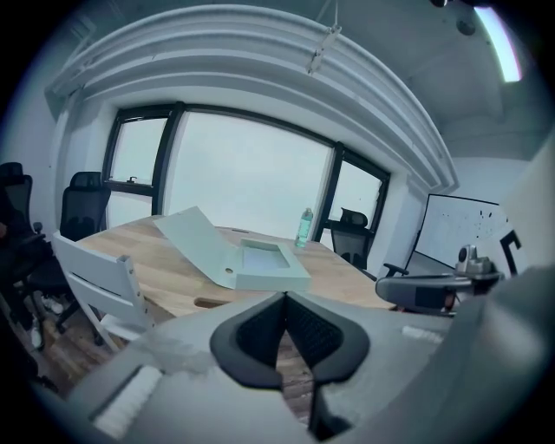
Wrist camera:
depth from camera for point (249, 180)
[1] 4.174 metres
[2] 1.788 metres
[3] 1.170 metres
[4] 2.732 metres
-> [3]
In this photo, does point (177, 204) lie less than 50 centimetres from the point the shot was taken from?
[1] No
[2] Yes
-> [1]
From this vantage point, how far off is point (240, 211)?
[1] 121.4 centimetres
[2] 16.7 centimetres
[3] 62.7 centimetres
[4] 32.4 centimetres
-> [1]
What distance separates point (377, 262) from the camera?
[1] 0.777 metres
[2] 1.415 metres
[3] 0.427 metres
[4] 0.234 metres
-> [2]
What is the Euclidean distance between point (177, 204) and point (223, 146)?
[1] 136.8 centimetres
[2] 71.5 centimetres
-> [2]
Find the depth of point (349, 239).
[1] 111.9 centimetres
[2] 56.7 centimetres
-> [1]
